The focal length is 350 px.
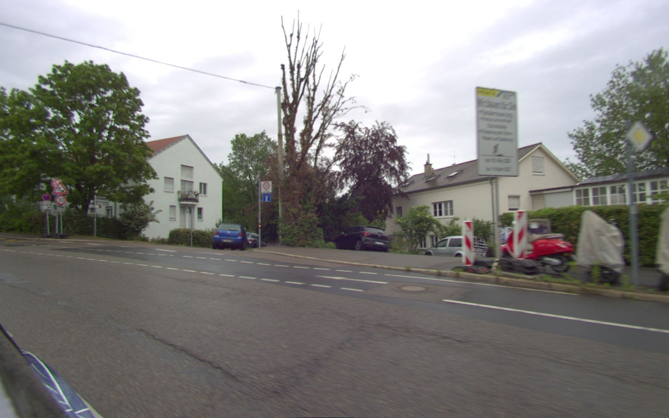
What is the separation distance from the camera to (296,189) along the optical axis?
18.4 metres

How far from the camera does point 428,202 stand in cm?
3033

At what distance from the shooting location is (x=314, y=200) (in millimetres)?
19002

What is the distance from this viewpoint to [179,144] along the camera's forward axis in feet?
116

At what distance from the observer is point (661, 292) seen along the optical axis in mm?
5814

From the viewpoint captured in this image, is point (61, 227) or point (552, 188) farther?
point (552, 188)

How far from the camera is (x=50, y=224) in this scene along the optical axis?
963 inches

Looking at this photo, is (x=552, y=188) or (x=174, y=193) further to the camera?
(x=174, y=193)

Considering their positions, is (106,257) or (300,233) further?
(300,233)

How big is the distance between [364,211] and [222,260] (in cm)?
1738

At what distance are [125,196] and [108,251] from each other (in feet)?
43.4

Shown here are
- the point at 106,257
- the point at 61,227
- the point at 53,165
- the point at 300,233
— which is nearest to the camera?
the point at 106,257

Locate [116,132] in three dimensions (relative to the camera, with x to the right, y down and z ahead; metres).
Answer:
(-15.63, -5.35, 25.57)

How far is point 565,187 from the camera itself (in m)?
26.8

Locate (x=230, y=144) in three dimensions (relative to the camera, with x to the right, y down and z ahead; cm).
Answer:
(-1360, -859, 4801)

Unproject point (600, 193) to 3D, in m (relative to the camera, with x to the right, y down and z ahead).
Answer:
(16.48, -0.87, 21.16)

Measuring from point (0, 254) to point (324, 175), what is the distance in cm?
1438

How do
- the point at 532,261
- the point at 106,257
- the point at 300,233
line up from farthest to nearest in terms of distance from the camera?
1. the point at 300,233
2. the point at 106,257
3. the point at 532,261

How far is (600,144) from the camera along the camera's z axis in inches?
1107

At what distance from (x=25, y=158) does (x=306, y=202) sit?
17124 mm

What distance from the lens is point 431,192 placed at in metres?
29.7

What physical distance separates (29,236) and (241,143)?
85.3ft

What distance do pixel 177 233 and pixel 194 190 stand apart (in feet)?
31.1
